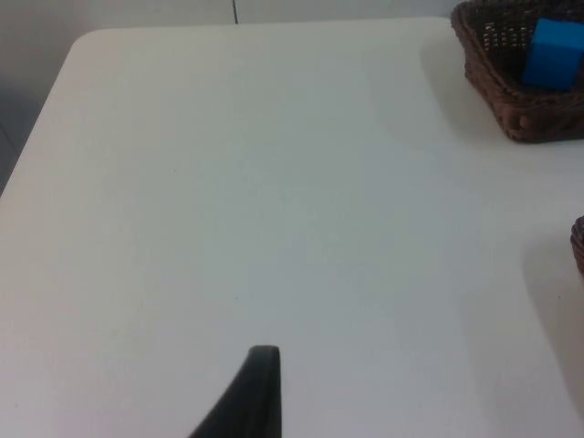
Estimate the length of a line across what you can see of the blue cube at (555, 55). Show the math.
Real size ≈ 6.7 cm
Edge pixels: (547, 87), (564, 22)
Size in the image = √((564 − 547)² + (87 − 22)²) = 67 px
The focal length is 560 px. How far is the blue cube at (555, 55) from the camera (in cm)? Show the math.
Depth = focal length × real size / size in the image = 560 × 6.7 / 67 = 56.0 cm
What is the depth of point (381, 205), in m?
0.531
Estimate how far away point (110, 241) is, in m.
0.516
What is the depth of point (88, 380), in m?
0.427
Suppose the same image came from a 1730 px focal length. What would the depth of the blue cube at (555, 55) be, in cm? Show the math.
Depth = focal length × real size / size in the image = 1730 × 6.7 / 67 = 173.0 cm
